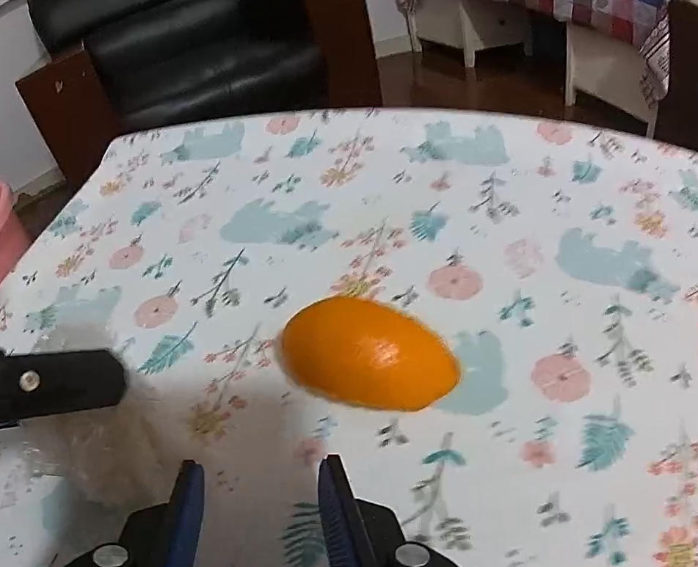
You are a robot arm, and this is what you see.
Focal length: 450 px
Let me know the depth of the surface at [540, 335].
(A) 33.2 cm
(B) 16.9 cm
(B)

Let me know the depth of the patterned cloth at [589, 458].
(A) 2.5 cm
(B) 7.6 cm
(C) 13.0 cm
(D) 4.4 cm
(C)

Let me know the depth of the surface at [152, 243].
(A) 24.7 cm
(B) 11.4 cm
(A)

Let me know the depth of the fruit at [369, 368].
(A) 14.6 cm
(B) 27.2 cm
(A)

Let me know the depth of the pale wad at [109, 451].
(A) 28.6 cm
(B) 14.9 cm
(B)

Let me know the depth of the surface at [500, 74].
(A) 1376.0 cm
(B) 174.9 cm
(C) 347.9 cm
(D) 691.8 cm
(B)

